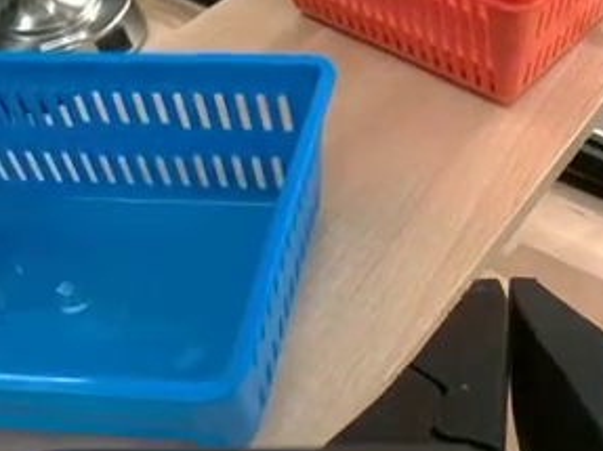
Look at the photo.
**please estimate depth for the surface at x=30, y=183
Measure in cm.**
29.1 cm

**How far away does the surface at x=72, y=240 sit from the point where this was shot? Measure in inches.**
10.9 in

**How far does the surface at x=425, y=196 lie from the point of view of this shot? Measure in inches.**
9.9 in

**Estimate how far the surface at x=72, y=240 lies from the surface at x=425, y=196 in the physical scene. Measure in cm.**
13.1 cm

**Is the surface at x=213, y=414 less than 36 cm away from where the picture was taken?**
yes

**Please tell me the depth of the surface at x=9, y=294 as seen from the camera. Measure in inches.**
10.4 in

